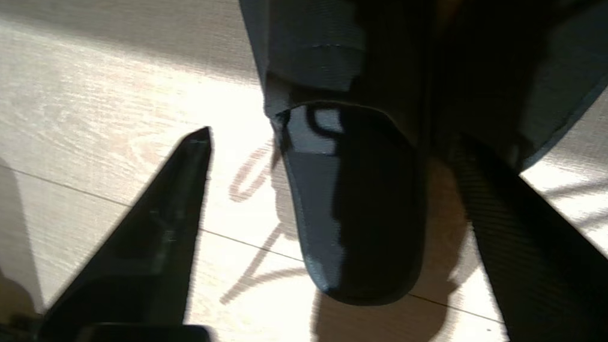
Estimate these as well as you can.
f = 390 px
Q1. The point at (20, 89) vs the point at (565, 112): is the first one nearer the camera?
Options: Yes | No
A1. No

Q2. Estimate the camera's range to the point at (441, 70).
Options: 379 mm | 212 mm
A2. 212 mm

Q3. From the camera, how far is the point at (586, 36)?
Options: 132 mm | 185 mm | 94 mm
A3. 185 mm

